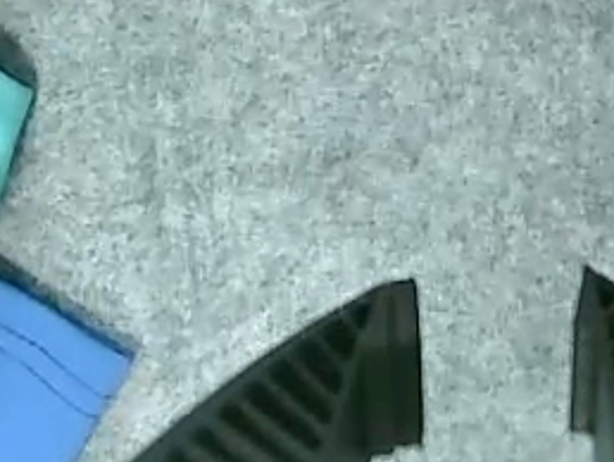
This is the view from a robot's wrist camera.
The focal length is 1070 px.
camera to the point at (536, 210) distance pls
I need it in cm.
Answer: 23.4 centimetres
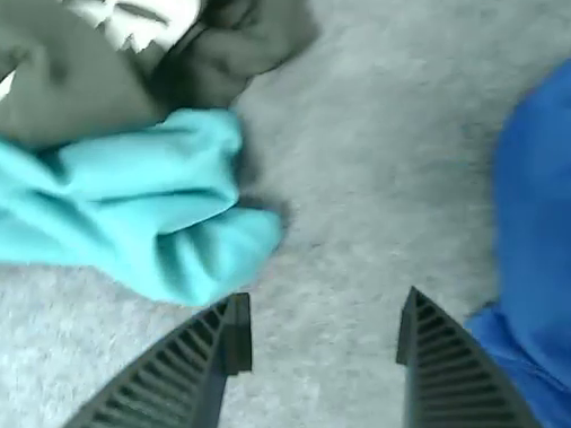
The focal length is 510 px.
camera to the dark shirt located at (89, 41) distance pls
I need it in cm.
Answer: 22.8 centimetres
